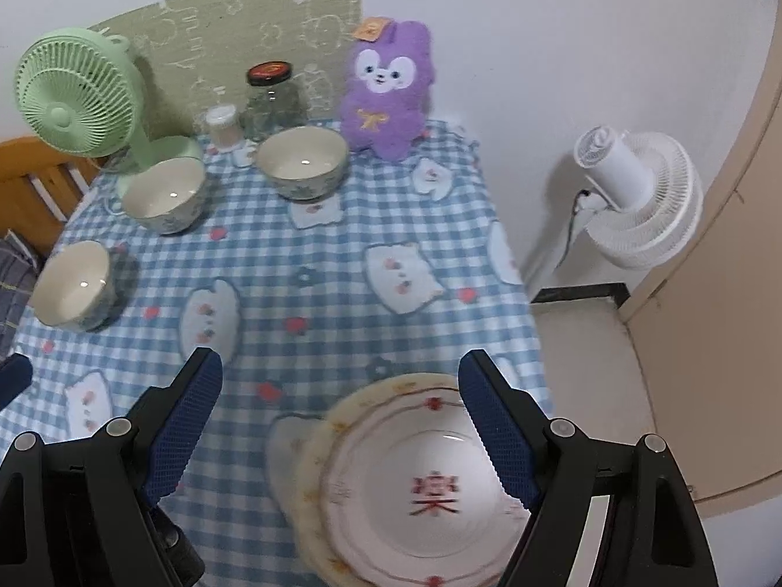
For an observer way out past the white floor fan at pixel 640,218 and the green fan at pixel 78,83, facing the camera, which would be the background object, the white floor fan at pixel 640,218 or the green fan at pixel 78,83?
the green fan
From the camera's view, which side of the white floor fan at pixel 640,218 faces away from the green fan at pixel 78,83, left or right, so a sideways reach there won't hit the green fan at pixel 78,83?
right
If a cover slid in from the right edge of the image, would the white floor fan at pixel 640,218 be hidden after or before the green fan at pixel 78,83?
before
